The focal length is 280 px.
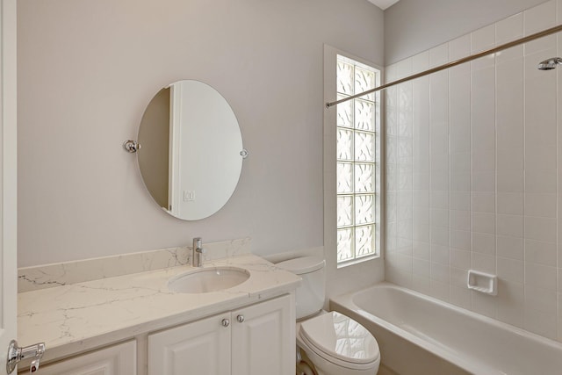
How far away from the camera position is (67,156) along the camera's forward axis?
3.89 feet

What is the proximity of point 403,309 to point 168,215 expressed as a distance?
6.37 feet

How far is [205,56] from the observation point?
4.96ft

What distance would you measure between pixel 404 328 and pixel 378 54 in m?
2.22

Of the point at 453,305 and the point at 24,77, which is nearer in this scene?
the point at 24,77

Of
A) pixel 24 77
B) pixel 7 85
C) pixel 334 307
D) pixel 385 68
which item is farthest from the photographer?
pixel 385 68

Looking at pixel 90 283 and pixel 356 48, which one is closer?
pixel 90 283

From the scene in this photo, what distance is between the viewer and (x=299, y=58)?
1883 mm

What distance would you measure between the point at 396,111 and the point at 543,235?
4.20 ft

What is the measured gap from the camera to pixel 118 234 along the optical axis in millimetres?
1295

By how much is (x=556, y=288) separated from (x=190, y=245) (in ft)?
6.62

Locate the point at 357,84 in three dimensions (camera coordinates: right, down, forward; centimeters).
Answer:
(64, -85, 234)

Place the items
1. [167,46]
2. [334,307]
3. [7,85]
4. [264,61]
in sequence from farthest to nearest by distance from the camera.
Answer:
[334,307] > [264,61] > [167,46] > [7,85]

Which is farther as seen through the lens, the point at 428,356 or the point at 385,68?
the point at 385,68

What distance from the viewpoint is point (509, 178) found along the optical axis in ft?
5.63

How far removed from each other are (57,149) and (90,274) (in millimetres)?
544

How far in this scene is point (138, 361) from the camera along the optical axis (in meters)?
0.89

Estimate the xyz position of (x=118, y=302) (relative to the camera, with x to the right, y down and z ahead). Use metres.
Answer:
(-0.58, 0.41, 1.01)

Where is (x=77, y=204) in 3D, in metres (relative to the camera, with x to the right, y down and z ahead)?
(-0.87, 0.07, 1.21)

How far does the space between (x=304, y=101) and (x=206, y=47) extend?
2.32 feet

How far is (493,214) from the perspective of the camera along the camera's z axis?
179cm

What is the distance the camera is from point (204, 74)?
151 centimetres

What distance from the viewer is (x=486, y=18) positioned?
1816 millimetres
